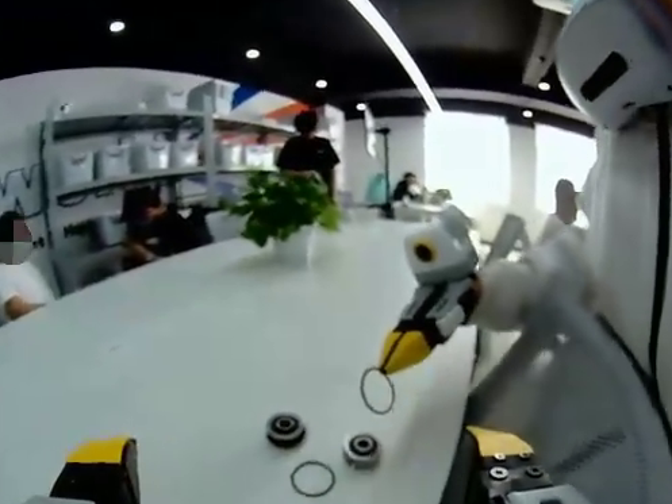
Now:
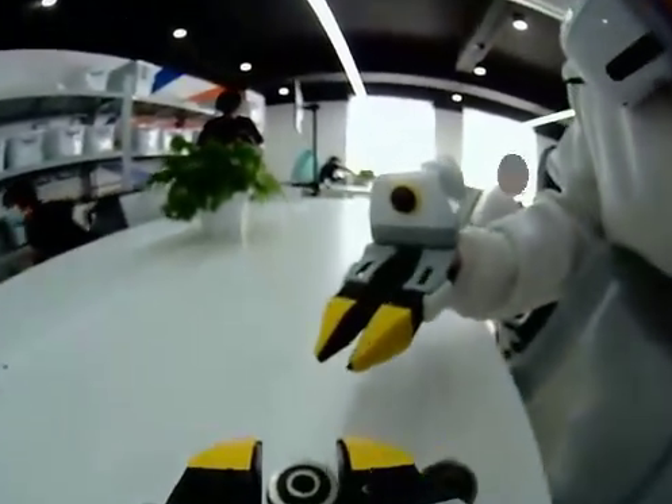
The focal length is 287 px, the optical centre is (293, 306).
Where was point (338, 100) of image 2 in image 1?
[415, 115]
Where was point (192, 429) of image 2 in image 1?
[239, 393]
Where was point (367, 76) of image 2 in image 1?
[439, 92]
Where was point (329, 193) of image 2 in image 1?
[404, 214]
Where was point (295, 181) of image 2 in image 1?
[369, 203]
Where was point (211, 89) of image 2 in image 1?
[290, 105]
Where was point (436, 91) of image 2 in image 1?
[507, 106]
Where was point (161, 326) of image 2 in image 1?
[232, 332]
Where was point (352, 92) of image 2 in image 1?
[427, 108]
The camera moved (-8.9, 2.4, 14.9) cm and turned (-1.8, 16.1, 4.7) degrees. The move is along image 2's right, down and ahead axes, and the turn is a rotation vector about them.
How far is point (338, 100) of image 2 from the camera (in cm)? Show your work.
Same point in image 1: (415, 115)
Lens distortion: too large to triangulate
Depth by eye ≈ 415.3 cm
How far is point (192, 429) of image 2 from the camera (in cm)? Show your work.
Same point in image 1: (239, 393)
Lens distortion: too large to triangulate
Depth by eye ≈ 19.9 cm
